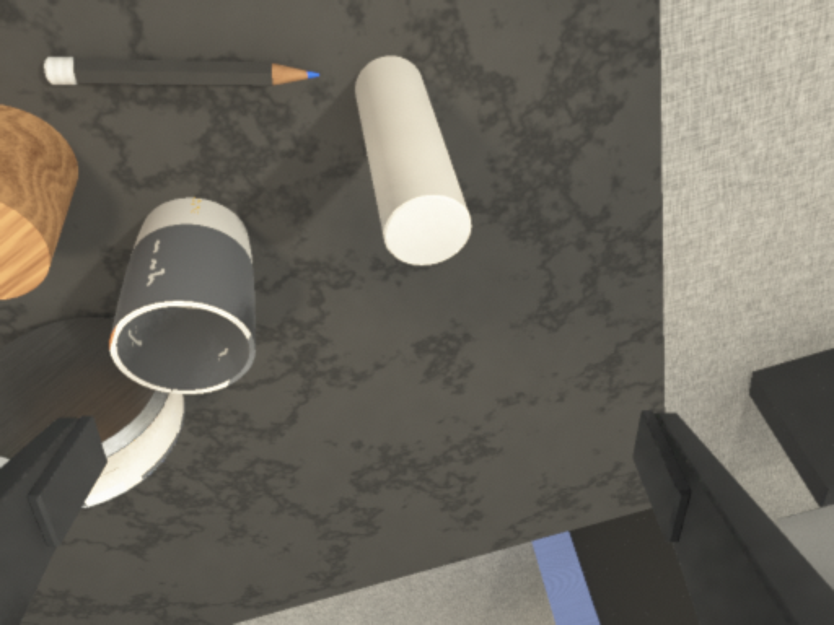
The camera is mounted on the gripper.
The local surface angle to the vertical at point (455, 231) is 90°.
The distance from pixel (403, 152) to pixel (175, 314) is 14.0 cm.
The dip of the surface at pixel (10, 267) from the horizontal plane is 0°.
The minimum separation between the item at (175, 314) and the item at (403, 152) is 6.9 cm.
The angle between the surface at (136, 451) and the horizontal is 44°.
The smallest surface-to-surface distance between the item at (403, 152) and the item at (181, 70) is 1.5 cm.
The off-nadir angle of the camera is 46°.
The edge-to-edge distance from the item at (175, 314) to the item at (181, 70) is 5.1 cm.
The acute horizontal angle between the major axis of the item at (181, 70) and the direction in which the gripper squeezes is 6°.
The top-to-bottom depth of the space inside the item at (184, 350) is 6.3 cm.
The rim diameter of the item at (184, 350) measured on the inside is 4.7 cm.
